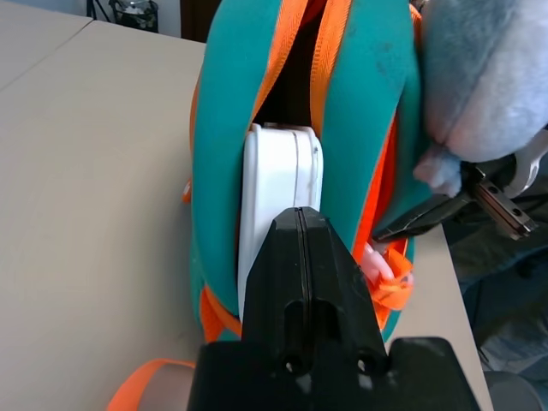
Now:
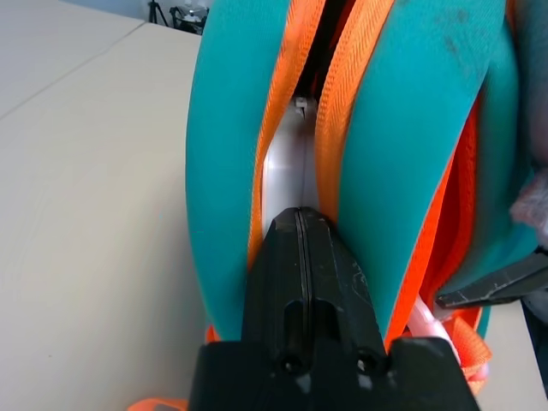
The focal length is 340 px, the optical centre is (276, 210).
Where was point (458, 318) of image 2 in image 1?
[391, 249]
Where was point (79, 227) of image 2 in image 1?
[67, 216]
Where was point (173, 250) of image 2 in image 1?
[157, 229]
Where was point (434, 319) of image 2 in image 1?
[373, 251]
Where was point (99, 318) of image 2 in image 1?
[100, 290]
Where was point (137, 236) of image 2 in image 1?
[123, 220]
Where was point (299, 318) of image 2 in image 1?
on the gripper
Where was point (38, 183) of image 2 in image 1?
[20, 180]
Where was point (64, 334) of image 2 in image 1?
[72, 305]
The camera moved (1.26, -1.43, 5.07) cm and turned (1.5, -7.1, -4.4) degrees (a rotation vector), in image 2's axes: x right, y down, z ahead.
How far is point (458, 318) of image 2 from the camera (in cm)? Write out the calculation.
In image 1: (391, 249)
Lens distortion: small
With the camera's turn undone = (391, 249) rotated by (-1.5, 7.1, 4.4) degrees = (437, 271)
Shift in y = 271 - 318 = -47 px
Pixels from centre = 271 - 210 = 61 px
Depth = (focal length × move down - pixels from centre × move ahead) / shift = (340 × (-1.43) - 61 × 5.07) / (-47) = (-486.2 - 309.27) / (-47) = -795.47 / (-47) = 16.9 cm
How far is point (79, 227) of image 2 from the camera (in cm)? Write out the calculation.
In image 1: (67, 216)
Lens distortion: small
With the camera's turn undone = (67, 216) rotated by (-1.5, 7.1, 4.4) degrees = (121, 211)
Shift in x = 121 - 79 = 42 px
Pixels from centre = 121 - 276 = -155 px
Depth = (focal length × move right - pixels from centre × move ahead) / shift = (340 × 1.26 - (-155) × 5.07) / 42 = (428.4 - (-785.85)) / 42 = 1214.25 / 42 = 28.9 cm
